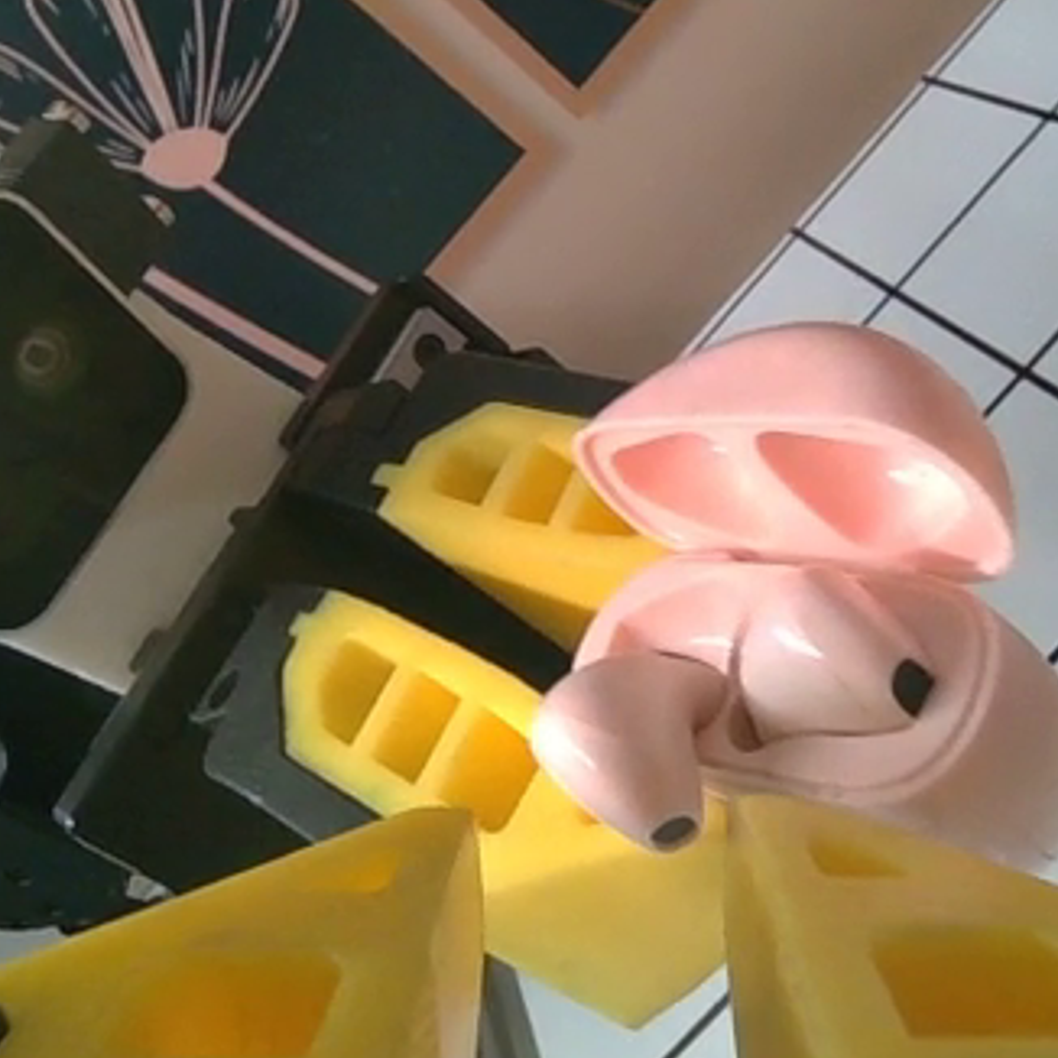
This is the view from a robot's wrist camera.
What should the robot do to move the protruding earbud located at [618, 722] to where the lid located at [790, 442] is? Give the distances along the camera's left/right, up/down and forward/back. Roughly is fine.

right by 2 centimeters, then up by 2 centimeters, then forward by 1 centimeter

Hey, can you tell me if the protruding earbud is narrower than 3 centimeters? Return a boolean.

true

